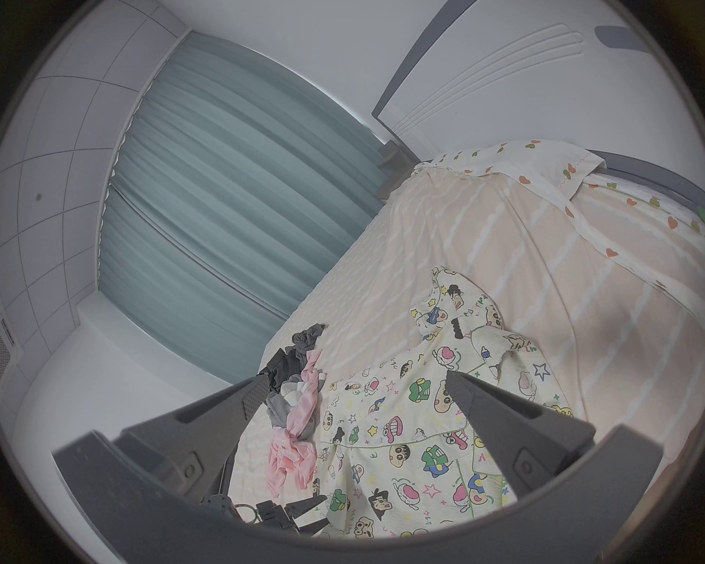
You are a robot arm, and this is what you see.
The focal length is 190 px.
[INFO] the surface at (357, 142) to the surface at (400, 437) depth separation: 3.2 feet
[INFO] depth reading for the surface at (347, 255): 3.9 feet
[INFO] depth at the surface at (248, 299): 5.4 feet
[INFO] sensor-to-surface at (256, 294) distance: 5.4 feet
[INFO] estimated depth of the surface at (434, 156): 2.7 feet
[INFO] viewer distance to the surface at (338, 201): 4.6 feet
